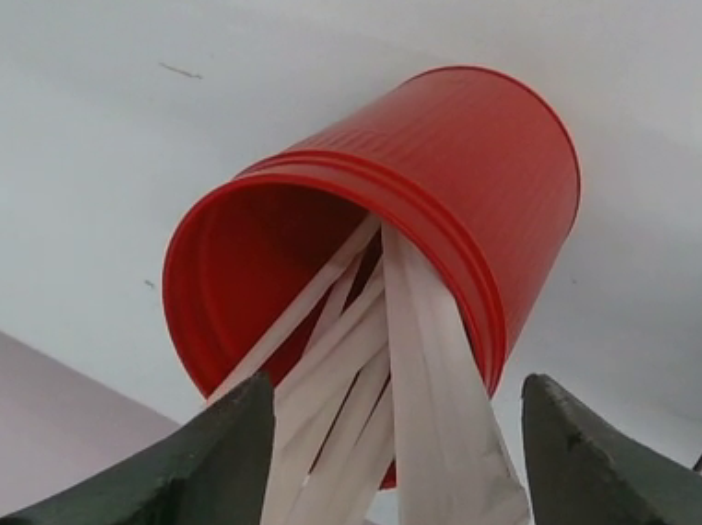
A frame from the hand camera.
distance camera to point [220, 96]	0.37 m
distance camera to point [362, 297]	0.26 m
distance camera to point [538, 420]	0.12 m
